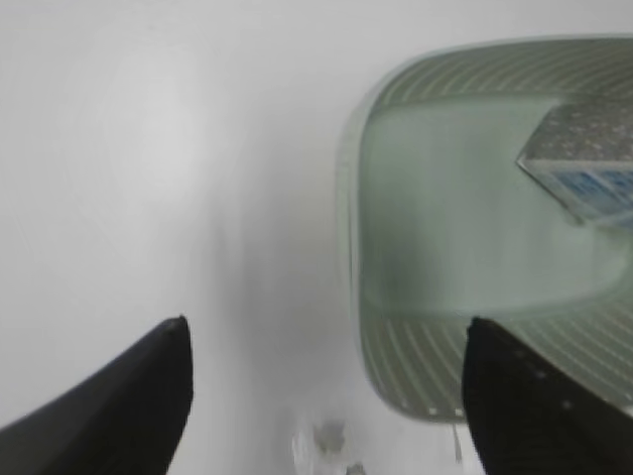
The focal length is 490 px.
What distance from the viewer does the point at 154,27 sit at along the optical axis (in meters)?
0.230

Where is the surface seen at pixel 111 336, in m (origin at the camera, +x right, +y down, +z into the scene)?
(-0.105, 0.050, 0.256)

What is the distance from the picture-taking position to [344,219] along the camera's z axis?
27.0 cm

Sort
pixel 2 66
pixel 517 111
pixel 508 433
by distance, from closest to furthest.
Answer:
pixel 508 433
pixel 2 66
pixel 517 111

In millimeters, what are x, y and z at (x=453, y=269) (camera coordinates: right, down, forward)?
(80, 19, 289)

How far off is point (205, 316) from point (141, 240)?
0.051 metres

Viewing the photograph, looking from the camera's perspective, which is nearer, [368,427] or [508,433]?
[508,433]

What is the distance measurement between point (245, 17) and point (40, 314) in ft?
0.578

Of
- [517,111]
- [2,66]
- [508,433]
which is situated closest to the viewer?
[508,433]

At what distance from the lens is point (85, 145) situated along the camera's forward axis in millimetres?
237

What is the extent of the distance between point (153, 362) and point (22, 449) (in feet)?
0.096

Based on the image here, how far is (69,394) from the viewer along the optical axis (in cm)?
8.5

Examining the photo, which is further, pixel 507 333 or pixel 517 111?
pixel 517 111

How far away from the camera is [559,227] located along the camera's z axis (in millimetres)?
295

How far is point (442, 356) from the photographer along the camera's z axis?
0.933 feet

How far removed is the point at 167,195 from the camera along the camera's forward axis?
0.248m

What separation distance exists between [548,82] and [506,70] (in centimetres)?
2.6

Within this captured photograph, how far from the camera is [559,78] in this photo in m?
0.274

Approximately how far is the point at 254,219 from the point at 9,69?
0.426 ft

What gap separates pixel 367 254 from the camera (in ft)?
0.915

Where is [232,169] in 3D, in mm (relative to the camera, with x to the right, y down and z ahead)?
(-43, -34, 251)

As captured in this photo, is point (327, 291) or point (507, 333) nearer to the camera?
point (507, 333)

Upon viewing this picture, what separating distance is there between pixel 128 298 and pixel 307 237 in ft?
0.316
